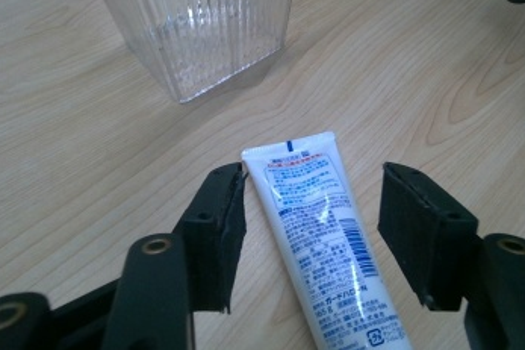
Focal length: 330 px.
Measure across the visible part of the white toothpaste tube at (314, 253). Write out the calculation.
Physical span ≈ 4.3 cm
Endpoints: (286, 264), (364, 236)
Span in pixels = √((364 − 286)² + (264 − 236)²) = 83 px
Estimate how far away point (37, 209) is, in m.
0.190
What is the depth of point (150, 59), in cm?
20.6
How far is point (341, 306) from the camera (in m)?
0.146
